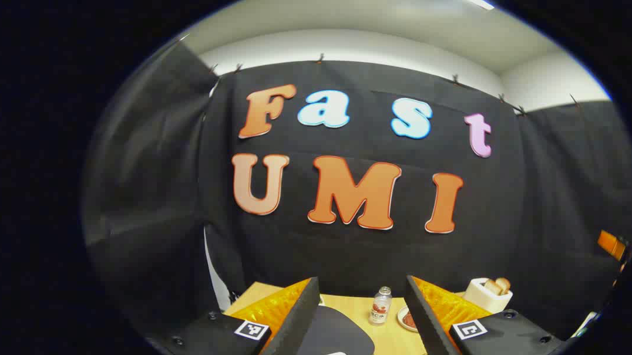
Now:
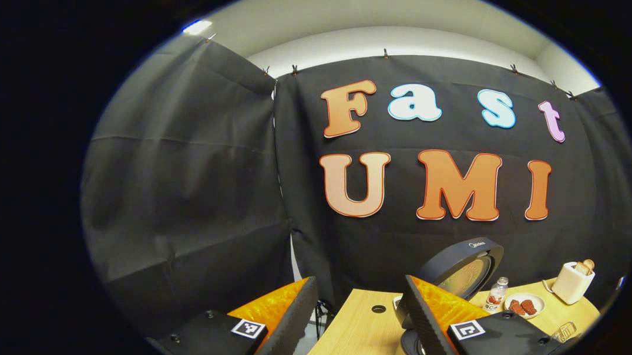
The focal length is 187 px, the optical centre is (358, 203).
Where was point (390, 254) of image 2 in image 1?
[285, 253]
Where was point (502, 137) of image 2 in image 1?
[408, 147]
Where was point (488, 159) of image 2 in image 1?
[386, 168]
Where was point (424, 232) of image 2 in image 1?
[317, 235]
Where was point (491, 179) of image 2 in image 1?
[387, 188]
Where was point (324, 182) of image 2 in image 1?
[233, 179]
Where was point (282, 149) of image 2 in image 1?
[206, 144]
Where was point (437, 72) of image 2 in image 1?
[360, 79]
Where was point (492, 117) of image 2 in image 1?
[402, 127]
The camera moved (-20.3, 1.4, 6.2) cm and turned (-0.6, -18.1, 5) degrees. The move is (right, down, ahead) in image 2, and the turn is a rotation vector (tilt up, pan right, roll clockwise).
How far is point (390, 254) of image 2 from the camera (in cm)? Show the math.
Match in image 1: (285, 253)
Lens distortion: too large to triangulate
Estimated depth ≈ 82.8 cm
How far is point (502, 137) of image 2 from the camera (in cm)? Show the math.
Match in image 1: (408, 147)
Lens distortion: too large to triangulate
Estimated depth ≈ 59.0 cm
